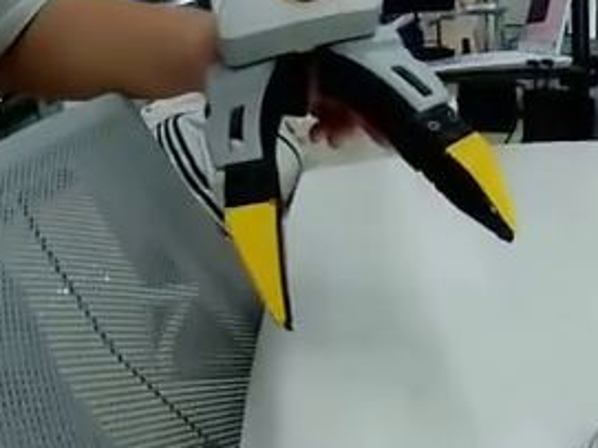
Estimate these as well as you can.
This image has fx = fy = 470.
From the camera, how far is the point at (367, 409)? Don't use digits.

Twenty-one centimetres

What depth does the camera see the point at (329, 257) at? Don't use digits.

Thirty-eight centimetres

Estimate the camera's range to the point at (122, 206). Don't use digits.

Twenty-eight centimetres

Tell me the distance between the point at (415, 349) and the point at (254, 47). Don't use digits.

Eighteen centimetres

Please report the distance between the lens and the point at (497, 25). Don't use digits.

Three hundred seventy-six centimetres

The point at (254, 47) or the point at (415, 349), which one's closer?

The point at (254, 47)

